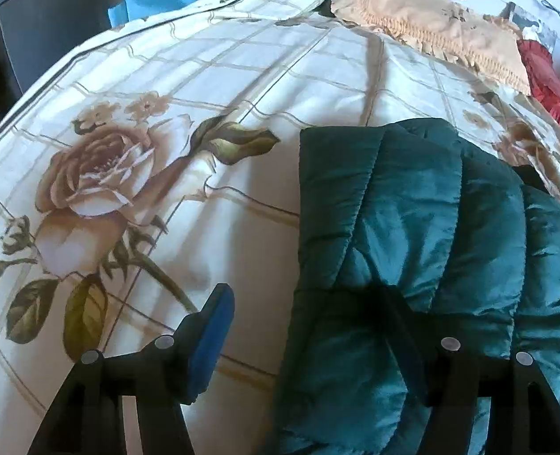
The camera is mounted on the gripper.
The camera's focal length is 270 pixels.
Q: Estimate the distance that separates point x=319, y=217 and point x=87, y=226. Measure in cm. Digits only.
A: 16.5
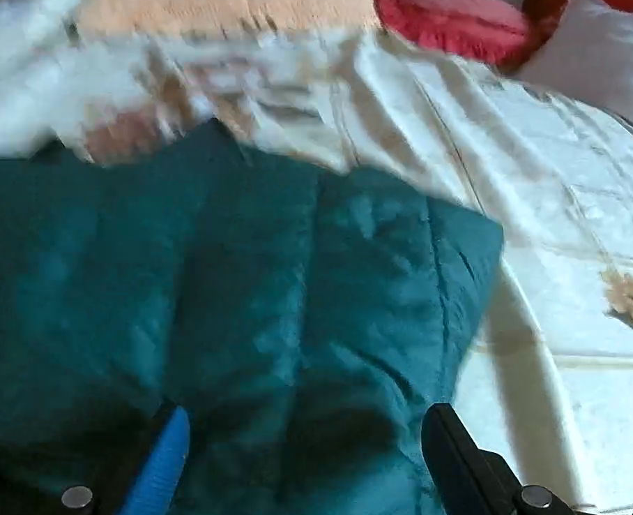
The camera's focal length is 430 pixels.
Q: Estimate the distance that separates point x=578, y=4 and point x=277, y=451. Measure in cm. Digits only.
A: 100.5
